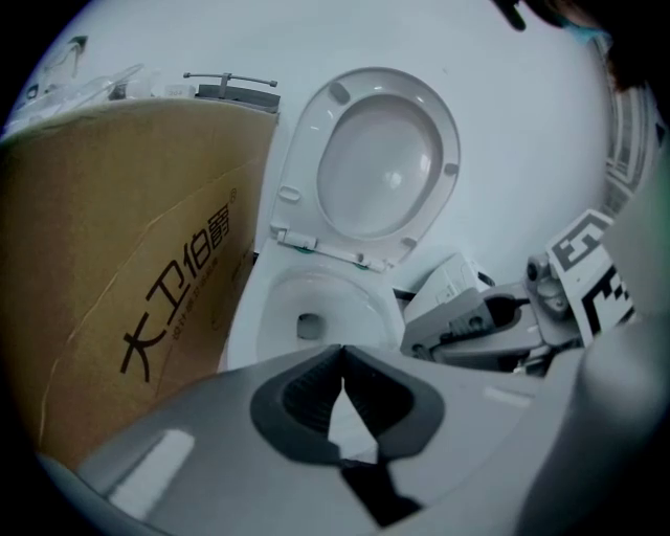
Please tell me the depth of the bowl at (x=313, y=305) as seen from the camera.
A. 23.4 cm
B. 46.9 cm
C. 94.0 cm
B

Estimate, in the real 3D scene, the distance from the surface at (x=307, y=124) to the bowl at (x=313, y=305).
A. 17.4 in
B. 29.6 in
A

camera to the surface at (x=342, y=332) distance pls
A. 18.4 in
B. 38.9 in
A

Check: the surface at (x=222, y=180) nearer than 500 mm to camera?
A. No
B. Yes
B

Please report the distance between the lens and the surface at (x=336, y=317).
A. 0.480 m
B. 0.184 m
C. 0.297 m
A

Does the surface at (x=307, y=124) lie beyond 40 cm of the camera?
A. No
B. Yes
A

